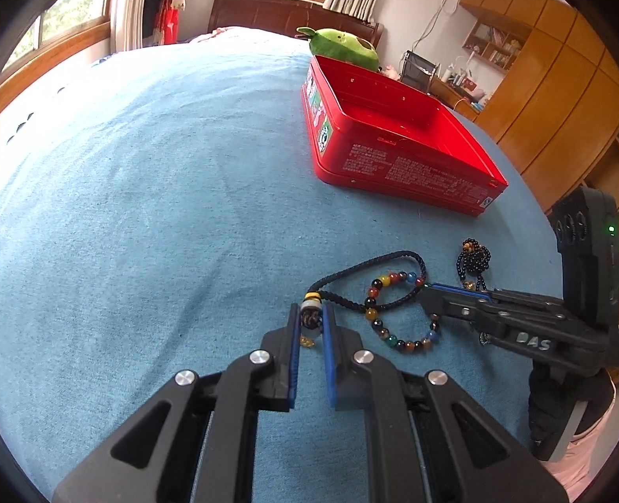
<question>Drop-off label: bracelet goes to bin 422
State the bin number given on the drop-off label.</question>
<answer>The bracelet goes to bin 422.</answer>
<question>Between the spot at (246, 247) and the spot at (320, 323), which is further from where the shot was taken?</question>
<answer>The spot at (246, 247) is further.</answer>
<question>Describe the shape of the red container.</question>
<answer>It is an open-topped rectangular box with rounded corners.</answer>
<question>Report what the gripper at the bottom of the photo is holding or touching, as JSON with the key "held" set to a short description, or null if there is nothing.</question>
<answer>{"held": "the end of a black cord loop"}</answer>
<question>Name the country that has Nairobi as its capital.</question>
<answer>Nairobi is the capital of Kenya.</answer>
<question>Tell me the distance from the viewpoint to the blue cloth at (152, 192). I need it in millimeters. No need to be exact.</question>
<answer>It's roughly 153 mm from the lens.</answer>
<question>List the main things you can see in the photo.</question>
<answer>There are beaded bracelets, a black cord, an open red box, a green stuffed-looking object, a blue cloth, black grippers and wooden cupboards.</answer>
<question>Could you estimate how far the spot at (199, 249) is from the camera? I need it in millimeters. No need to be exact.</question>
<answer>The camera is 142 mm from the spot at (199, 249).</answer>
